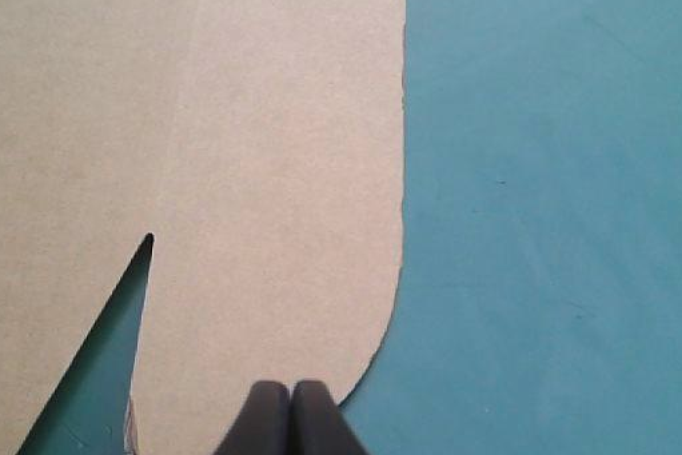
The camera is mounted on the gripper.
The cut notch — how far ahead of the fingertips along the approach axis? Don't guess: give "NOT_FOUND" if it isn't shown.
about 0.121 metres
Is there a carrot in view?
no
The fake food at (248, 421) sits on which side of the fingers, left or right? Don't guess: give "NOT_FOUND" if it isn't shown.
NOT_FOUND
